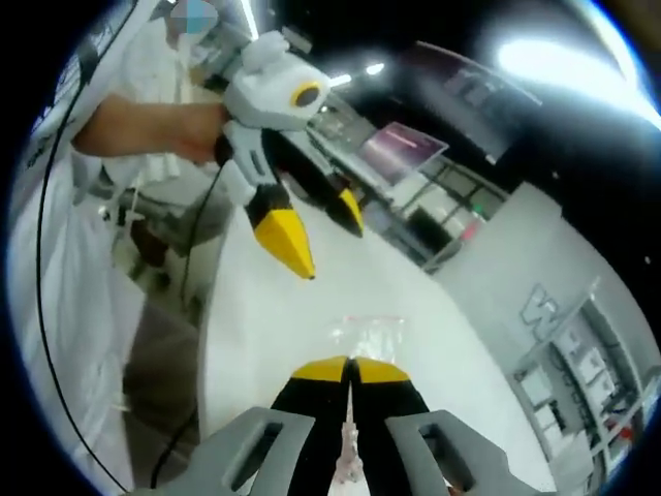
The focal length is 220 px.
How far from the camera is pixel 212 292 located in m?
0.145

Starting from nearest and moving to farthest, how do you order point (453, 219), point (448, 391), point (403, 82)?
point (448, 391) → point (403, 82) → point (453, 219)

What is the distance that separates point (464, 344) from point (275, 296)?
0.660 meters

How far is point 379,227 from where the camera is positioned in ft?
7.714

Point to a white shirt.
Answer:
(72,238)

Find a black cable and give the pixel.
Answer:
[190, 246]

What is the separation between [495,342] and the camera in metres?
1.996

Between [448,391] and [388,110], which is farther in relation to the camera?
[388,110]

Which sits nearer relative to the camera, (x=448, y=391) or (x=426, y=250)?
(x=448, y=391)

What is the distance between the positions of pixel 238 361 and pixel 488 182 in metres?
4.286

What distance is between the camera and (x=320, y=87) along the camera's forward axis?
0.458 feet

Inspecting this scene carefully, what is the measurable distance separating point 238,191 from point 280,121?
0.077 metres

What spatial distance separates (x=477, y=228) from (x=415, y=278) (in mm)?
2390

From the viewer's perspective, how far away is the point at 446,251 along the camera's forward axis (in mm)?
2633

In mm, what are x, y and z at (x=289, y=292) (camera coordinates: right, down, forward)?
(-55, 36, 213)

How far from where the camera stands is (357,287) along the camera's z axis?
0.332m

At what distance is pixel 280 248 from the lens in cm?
13.7

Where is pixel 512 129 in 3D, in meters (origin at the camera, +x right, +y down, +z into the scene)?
(0.501, -0.380, 0.425)

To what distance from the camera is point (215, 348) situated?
4.51 inches

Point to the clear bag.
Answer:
(368,329)
